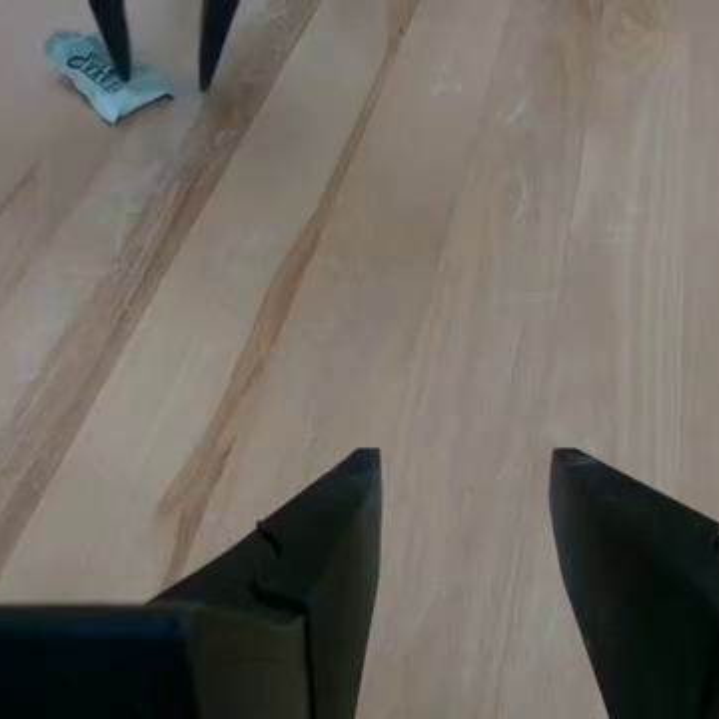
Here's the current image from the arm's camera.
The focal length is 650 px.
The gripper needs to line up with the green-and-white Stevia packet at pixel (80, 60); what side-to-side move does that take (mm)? 151mm to the left
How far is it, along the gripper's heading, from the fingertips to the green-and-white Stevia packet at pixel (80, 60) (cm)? 21.3cm
